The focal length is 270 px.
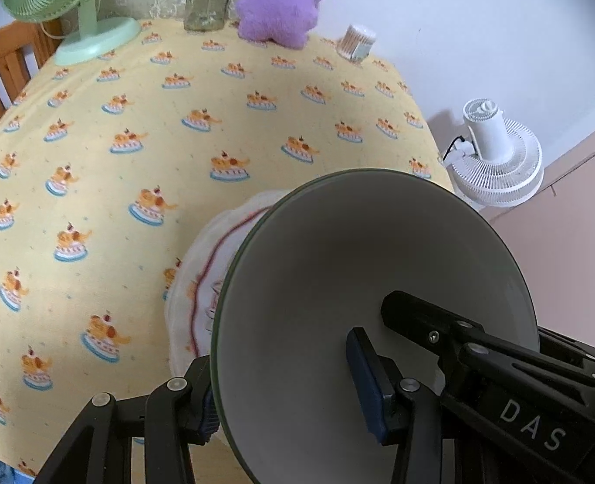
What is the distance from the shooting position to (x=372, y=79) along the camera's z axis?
1.354ft

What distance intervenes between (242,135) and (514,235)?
1180 millimetres

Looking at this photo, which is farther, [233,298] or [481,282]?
[481,282]

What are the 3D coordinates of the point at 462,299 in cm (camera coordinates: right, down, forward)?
(7.9, 2.6, 10.8)

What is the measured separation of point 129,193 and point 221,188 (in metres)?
0.087

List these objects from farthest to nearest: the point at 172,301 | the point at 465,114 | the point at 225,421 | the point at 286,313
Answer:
the point at 465,114
the point at 172,301
the point at 286,313
the point at 225,421

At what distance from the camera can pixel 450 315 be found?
0.092m

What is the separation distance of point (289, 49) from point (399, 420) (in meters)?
0.500

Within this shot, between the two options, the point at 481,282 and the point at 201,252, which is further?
the point at 201,252

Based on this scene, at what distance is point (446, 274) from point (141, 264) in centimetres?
20.7

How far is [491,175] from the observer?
1.712 ft

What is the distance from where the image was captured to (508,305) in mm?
90

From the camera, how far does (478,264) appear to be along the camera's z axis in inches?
4.01

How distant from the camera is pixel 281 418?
0.082 m

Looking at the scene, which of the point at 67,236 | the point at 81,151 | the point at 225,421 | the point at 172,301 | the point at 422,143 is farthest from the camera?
the point at 422,143

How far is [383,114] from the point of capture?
369mm

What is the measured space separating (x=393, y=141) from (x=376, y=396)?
353mm

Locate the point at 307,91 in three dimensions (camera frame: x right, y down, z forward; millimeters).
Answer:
(15, -210, 332)

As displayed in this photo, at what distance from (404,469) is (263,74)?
16.15 inches

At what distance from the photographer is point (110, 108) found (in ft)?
0.758

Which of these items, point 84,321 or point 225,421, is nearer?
point 225,421

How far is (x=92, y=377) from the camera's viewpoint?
13.9 cm

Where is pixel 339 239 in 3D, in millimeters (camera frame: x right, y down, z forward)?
(17, -1, 108)
